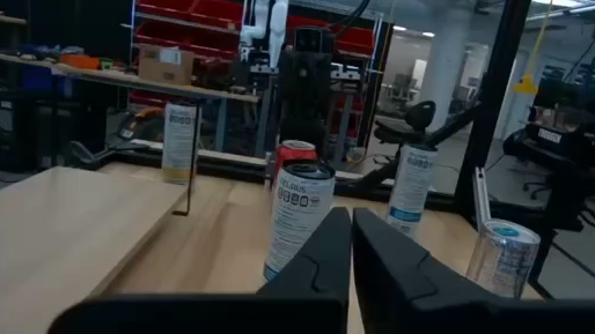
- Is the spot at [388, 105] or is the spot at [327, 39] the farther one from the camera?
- The spot at [388, 105] sits farther back.
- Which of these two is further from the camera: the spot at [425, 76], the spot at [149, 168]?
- Looks like the spot at [425, 76].
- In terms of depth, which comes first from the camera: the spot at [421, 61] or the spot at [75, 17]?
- The spot at [75, 17] is nearer the lens.
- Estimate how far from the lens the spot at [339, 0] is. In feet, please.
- 14.8 feet.
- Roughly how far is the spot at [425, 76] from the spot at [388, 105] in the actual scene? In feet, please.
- They're about 1.9 feet apart.
